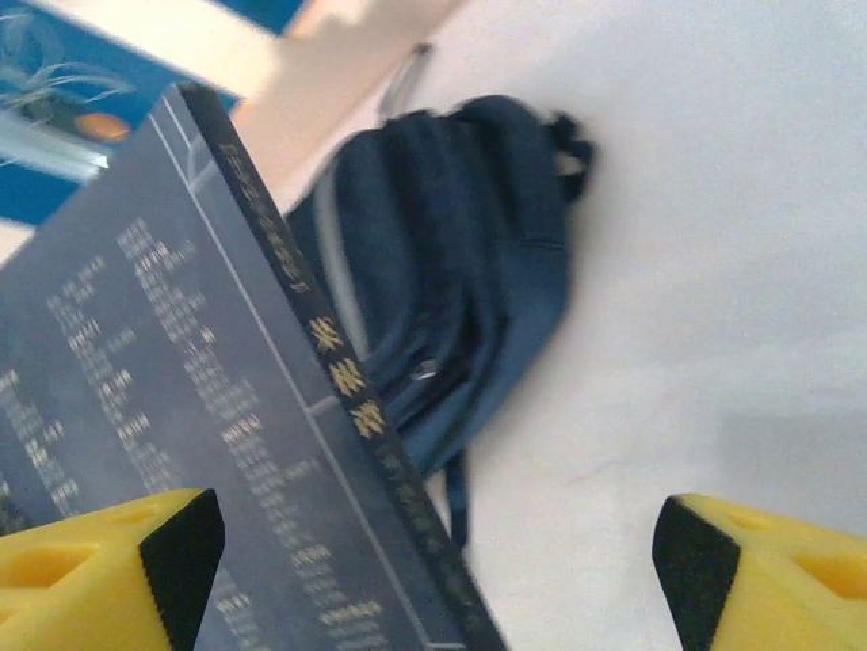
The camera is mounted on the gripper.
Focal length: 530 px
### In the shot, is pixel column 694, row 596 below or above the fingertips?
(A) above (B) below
(B)

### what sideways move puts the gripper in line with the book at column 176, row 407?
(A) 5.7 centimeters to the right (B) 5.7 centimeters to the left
(B)

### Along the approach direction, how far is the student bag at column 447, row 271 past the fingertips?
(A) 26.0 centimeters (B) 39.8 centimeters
(A)

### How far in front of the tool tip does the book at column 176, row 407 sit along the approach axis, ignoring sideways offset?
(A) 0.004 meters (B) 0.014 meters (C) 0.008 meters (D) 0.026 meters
(D)

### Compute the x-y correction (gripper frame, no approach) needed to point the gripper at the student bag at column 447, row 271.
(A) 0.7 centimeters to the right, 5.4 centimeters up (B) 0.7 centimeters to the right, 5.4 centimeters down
(B)

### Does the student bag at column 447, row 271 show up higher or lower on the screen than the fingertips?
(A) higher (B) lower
(A)

